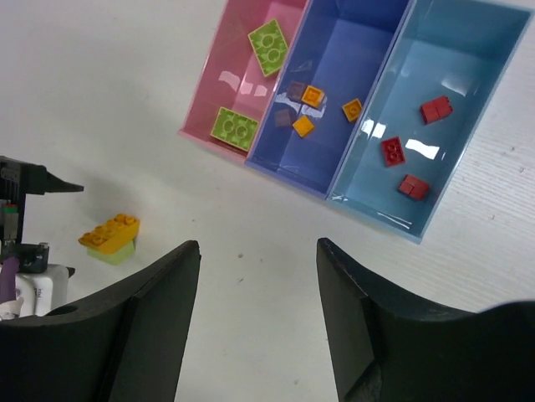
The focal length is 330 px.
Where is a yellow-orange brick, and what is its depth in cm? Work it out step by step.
Location: (109, 238)
Endpoints: (91, 248), (138, 220)
Size in the image = √((138 − 91)² + (248 − 220)²) = 55 px
Actual size ≈ 6.2 cm
Distance = focal length × actual size / size in the image = 330 × 6.2 / 55 = 37.2 cm
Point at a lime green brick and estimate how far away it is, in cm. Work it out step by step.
Location: (270, 46)
Endpoints: (255, 54), (285, 41)
Size in the image = √((285 − 255)² + (54 − 41)²) = 33 px
Actual size ≈ 3.1 cm
Distance = focal length × actual size / size in the image = 330 × 3.1 / 33 = 31.0 cm
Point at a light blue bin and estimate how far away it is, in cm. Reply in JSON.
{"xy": [454, 49], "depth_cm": 28.1}
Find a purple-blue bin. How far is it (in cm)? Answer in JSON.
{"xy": [346, 37], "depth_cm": 31.3}
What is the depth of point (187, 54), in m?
0.38
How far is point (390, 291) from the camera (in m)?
0.09
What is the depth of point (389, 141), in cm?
29.4
